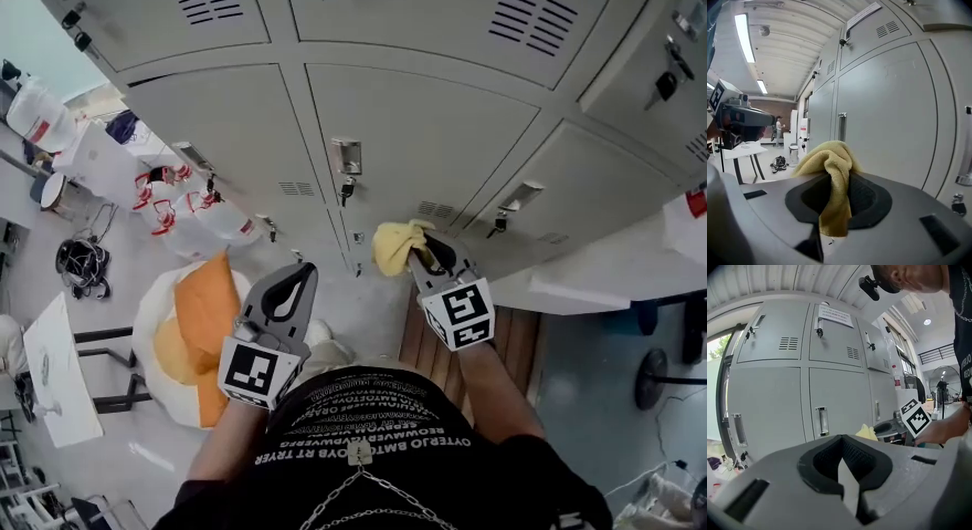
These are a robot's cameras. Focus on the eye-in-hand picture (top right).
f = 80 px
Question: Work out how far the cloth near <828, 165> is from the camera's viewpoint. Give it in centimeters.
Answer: 9.1 centimeters, roughly.

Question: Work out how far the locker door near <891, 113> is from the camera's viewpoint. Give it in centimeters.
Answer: 12.8 centimeters, roughly.

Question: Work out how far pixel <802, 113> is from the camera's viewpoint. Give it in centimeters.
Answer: 379.0 centimeters, roughly.

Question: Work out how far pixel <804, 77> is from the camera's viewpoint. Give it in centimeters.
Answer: 242.9 centimeters, roughly.

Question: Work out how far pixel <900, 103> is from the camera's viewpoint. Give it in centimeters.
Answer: 11.4 centimeters, roughly.

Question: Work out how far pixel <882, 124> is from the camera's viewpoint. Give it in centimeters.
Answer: 14.4 centimeters, roughly.

